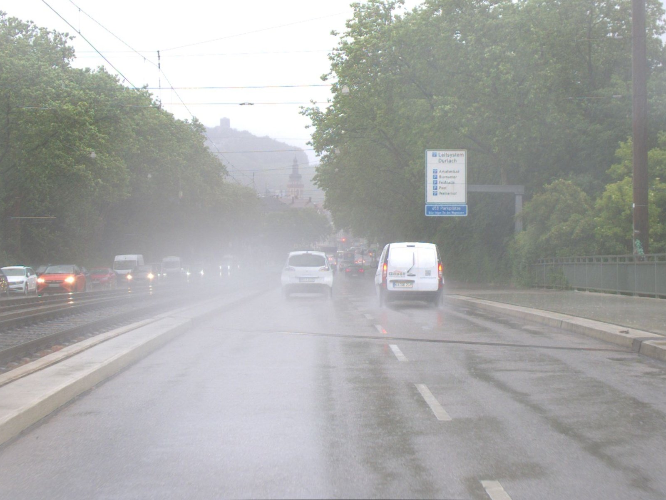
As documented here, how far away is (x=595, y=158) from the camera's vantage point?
218 feet

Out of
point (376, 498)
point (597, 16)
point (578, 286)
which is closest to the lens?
point (376, 498)

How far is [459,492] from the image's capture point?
27.5ft

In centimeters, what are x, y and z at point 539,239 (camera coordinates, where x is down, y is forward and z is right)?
(-42, 5961, 863)

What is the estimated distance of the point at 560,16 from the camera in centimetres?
6530

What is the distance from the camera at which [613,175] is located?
194 feet

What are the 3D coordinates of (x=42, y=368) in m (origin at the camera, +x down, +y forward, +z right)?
(1.18, 14.29, -2.91)

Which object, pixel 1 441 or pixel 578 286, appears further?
pixel 578 286

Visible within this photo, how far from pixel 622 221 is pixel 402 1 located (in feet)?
76.4

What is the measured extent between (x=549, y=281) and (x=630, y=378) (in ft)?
139

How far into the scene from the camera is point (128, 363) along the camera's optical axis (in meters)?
15.9

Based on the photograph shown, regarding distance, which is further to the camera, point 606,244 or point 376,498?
point 606,244

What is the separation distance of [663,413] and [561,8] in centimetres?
5750

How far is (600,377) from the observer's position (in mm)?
15674

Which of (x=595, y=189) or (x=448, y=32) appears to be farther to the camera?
(x=448, y=32)

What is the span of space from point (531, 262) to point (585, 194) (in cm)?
722

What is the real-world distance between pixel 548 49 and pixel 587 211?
1530cm

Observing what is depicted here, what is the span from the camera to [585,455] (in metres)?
9.91

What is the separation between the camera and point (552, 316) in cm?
2796

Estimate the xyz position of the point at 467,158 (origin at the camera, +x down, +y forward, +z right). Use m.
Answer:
(-4.24, 66.30, 6.24)

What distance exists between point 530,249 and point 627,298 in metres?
20.8

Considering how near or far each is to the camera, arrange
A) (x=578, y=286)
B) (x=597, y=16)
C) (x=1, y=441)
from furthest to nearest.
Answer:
(x=597, y=16) > (x=578, y=286) > (x=1, y=441)

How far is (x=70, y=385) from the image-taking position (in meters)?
12.8
